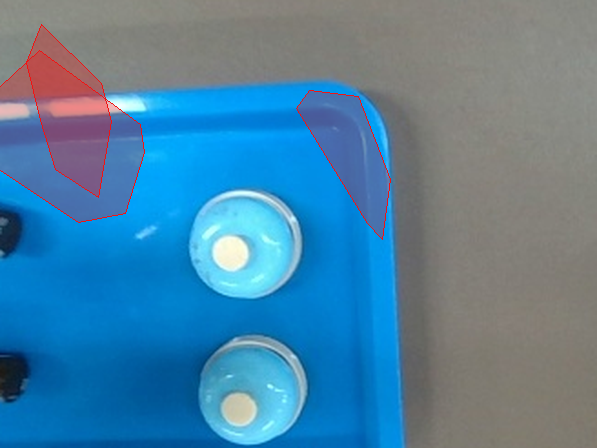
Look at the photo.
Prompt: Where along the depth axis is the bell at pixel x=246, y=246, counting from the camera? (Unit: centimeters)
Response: 39.1 cm

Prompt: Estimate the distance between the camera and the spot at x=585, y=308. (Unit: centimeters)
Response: 40.2 cm

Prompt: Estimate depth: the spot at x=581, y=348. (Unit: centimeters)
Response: 40.5 cm

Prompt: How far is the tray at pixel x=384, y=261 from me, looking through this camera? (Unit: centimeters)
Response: 39.1 cm

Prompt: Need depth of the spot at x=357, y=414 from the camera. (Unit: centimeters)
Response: 43.4 cm

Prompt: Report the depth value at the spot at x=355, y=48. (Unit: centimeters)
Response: 41.1 cm

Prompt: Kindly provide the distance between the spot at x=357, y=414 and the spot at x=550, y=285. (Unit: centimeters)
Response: 14.3 cm

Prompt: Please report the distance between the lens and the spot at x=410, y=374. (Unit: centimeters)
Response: 42.7 cm

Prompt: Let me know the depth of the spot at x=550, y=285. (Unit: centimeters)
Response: 40.4 cm

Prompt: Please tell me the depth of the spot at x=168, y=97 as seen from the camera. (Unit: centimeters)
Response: 40.3 cm

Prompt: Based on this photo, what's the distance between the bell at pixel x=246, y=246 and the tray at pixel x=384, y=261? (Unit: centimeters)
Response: 7.6 cm

